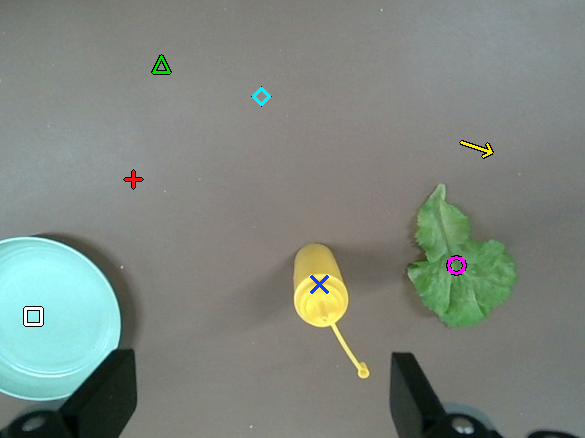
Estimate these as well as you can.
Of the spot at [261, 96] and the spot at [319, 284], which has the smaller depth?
the spot at [319, 284]

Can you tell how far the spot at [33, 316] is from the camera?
~52 centimetres

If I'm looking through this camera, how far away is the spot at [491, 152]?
~50 centimetres

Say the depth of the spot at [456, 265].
~51 centimetres

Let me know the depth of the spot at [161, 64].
~48 centimetres

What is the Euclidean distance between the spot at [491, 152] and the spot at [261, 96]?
~27 centimetres

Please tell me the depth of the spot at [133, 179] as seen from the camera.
~50 centimetres

